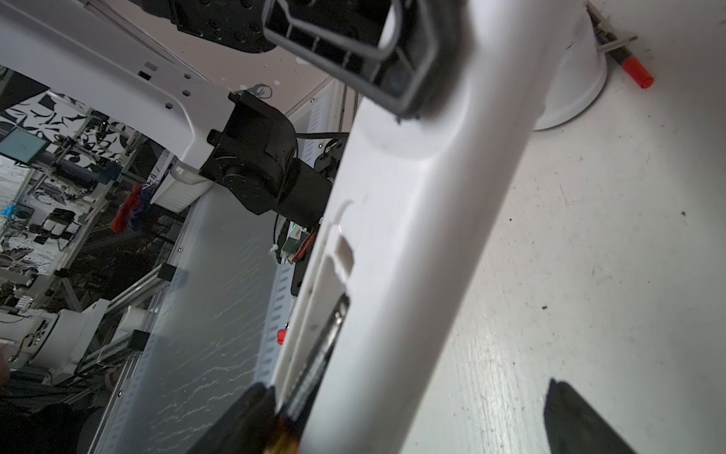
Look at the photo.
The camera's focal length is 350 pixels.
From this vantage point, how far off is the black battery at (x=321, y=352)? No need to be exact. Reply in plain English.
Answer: The black battery at (x=321, y=352) appears at a camera distance of 8 cm.
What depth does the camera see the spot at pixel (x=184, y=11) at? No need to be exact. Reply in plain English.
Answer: The depth of the spot at pixel (x=184, y=11) is 21 cm.
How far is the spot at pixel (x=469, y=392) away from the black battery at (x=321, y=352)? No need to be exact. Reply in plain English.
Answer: The actual distance between the spot at pixel (x=469, y=392) and the black battery at (x=321, y=352) is close to 18 cm.
